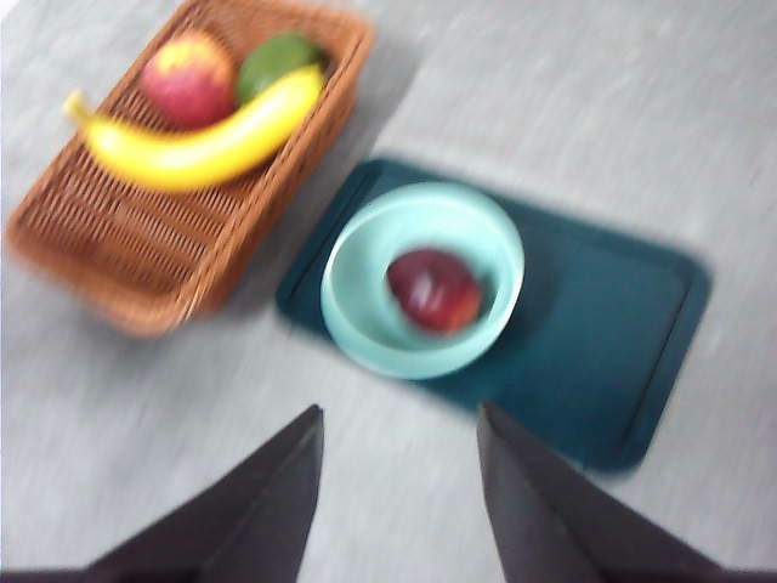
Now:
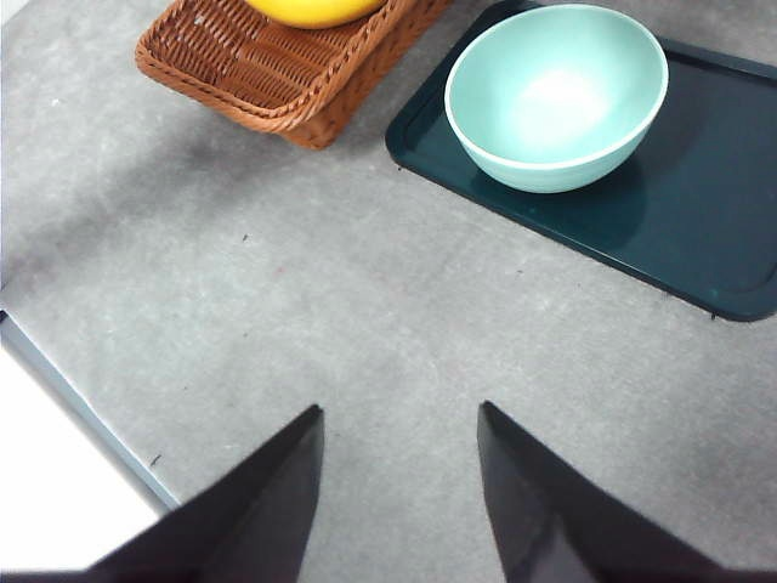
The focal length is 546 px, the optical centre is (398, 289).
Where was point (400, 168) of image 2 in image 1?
[289, 337]
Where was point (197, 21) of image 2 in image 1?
[67, 193]
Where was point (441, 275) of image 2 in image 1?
[336, 454]
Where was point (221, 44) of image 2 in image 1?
[96, 210]
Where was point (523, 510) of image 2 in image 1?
on the gripper
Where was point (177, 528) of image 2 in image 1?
on the gripper
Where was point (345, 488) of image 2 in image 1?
out of view
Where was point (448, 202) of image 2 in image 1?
[338, 372]
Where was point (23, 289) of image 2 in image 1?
out of view
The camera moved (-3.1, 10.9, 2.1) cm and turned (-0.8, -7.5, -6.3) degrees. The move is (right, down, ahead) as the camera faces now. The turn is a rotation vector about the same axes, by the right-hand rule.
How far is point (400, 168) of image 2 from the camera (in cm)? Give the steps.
In image 1: (289, 337)
Lens distortion: small
Without the rotation = (289, 337) rotated by (0.8, 7.5, 6.3) degrees = (358, 320)
Disparity in y = 320 - 168 = 152 px
Pixels from centre = 320 - 289 = 31 px
Depth = (focal length * move down - pixels from centre * move ahead) / disparity = (546 * 10.9 - 31 * 2.1) / 152 = (5951.4 - 65.1) / 152 = 5886.3 / 152 = 38.7 cm
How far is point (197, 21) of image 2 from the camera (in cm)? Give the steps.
In image 1: (67, 193)
Lens distortion: small
Without the rotation = (67, 193) rotated by (0.8, 7.5, 6.3) degrees = (169, 162)
Disparity in y = 162 - 21 = 141 px
Pixels from centre = 162 - 289 = -127 px
Depth = (focal length * move down - pixels from centre * move ahead) / disparity = (546 * 10.9 - (-127) * 2.1) / 141 = (5951.4 - (-266.7)) / 141 = 6218.1 / 141 = 44.1 cm
